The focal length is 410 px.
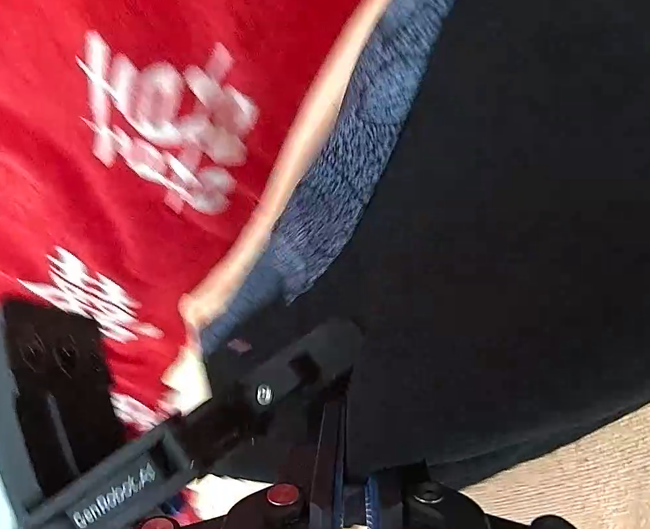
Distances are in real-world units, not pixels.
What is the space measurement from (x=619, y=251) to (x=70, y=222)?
431mm

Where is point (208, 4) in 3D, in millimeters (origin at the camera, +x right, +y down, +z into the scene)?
(-64, -141, 179)

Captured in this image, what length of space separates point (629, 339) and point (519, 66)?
8.6 centimetres

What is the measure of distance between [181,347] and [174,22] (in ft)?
1.639

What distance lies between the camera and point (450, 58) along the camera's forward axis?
0.126 meters

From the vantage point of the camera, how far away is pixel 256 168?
299 mm

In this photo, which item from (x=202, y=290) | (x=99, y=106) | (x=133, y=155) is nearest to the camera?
(x=99, y=106)

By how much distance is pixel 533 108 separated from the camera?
10.3cm

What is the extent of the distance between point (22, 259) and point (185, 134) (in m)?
0.317

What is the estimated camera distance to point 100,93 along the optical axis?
22.3cm

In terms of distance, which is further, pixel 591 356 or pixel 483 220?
pixel 483 220

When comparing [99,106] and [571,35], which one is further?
[99,106]

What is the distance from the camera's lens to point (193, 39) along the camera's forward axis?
197 millimetres

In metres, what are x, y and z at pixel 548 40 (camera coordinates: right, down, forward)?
(0.065, -0.070, 0.095)

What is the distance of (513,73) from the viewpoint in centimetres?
10.7

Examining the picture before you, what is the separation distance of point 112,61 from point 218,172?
4.74 inches

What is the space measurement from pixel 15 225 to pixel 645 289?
0.510 m

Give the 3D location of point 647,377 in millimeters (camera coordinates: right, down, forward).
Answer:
(82, 26, 77)

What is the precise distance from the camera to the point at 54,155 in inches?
11.16

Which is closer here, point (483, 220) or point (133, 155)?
point (483, 220)

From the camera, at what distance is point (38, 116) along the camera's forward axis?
243 millimetres

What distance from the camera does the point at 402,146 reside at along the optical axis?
5.89 inches

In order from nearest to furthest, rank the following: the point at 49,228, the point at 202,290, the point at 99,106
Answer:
the point at 99,106 < the point at 49,228 < the point at 202,290
